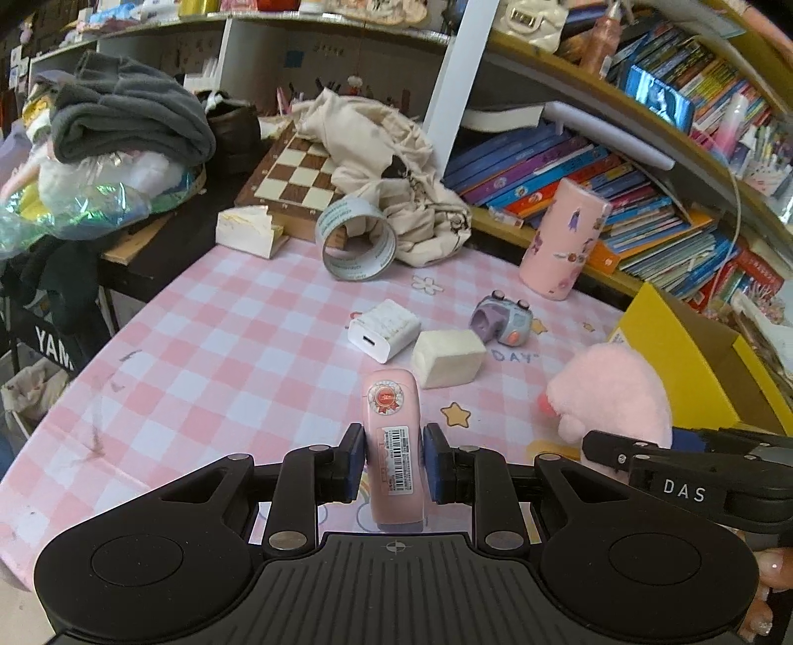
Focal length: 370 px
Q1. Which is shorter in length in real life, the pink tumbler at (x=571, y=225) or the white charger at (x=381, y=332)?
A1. the white charger

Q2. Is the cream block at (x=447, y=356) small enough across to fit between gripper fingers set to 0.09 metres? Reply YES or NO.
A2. YES

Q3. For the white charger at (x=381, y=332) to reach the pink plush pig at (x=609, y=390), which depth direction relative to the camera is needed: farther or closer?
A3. closer

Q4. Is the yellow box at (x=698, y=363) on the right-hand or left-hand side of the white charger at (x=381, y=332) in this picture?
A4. right

